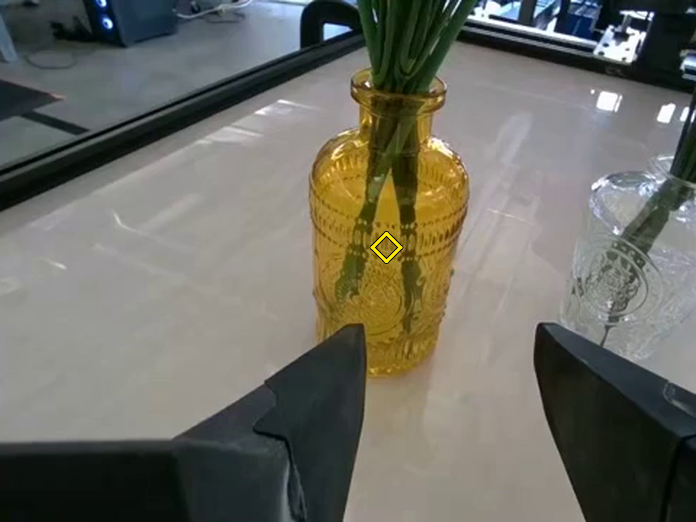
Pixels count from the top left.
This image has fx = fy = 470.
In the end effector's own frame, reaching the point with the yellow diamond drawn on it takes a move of 0.02 m to the left, 0.00 m up and 0.07 m forward.
